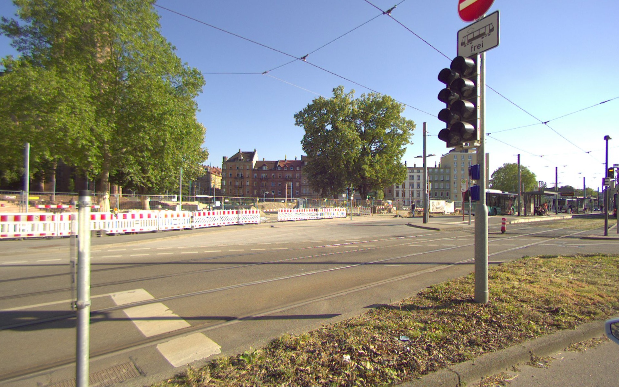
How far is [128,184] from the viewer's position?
6313cm

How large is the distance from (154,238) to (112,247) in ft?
9.26

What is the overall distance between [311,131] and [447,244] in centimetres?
4605

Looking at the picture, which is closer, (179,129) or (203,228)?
(203,228)

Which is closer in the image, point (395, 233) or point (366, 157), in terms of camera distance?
point (395, 233)

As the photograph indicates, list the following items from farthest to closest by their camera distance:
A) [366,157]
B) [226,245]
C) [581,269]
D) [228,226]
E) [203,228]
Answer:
1. [366,157]
2. [228,226]
3. [203,228]
4. [226,245]
5. [581,269]

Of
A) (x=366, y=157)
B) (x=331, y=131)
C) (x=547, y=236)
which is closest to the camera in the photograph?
(x=547, y=236)

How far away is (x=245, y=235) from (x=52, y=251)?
6679 millimetres

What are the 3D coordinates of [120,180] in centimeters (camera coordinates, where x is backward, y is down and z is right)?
(-6525, -314, -3930)

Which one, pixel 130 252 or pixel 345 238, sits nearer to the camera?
pixel 130 252

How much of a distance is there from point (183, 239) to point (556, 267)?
11.8 meters

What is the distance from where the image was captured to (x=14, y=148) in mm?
27043

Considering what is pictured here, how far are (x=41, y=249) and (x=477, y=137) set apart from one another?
39.7 ft

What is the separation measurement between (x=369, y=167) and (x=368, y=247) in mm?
41939

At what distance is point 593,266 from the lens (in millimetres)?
6464

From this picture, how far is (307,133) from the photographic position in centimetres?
5684

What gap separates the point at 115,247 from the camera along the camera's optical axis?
34.1ft

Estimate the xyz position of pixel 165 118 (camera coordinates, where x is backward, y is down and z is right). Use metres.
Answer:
(-25.79, -6.03, -11.87)

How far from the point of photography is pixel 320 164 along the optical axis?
5472 centimetres

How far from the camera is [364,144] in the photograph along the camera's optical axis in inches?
2023

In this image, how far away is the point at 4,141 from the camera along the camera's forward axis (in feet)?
74.8

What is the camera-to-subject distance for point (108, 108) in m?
26.3

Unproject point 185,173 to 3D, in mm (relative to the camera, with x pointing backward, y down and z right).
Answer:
(-42672, -2890, -16972)
